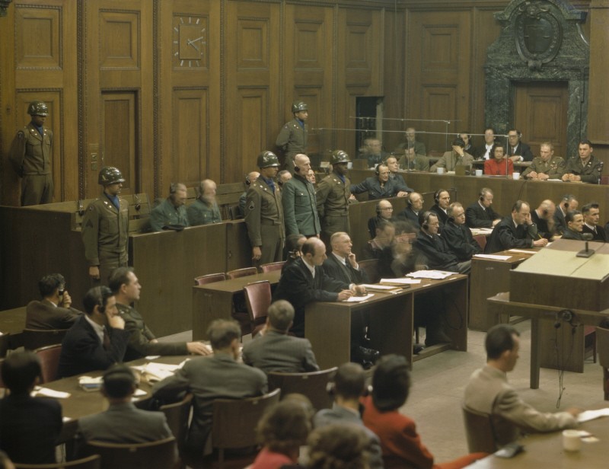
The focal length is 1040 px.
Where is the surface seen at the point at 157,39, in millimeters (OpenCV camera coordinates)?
(-1814, -2395, 12789)

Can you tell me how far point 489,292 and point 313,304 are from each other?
2629 millimetres

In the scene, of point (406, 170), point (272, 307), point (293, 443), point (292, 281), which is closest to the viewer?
point (293, 443)

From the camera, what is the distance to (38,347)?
7.13 metres

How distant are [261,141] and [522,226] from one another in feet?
16.1

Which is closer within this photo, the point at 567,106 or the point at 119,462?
the point at 119,462

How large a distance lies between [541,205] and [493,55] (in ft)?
18.0

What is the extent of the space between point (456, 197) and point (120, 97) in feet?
14.7

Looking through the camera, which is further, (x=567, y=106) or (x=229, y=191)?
(x=567, y=106)

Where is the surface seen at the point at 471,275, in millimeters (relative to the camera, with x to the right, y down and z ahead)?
(1600, 397, 9945)

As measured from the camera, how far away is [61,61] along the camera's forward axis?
11.5 metres

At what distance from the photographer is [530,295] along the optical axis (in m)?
7.07

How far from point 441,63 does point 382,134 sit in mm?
2225

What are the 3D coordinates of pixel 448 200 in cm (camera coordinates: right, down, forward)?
(158, -37, 1138)

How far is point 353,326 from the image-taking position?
8.59 meters

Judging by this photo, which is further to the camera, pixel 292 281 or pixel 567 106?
pixel 567 106

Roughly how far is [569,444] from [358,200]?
8.09m

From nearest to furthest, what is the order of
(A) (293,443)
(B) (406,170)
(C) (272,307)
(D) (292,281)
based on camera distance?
(A) (293,443)
(C) (272,307)
(D) (292,281)
(B) (406,170)

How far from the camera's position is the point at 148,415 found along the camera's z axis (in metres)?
4.76

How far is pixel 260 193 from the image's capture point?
10.4 metres

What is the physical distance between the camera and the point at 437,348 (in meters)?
9.17

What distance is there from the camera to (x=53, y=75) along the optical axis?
37.6ft

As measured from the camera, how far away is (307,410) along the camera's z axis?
4.03m
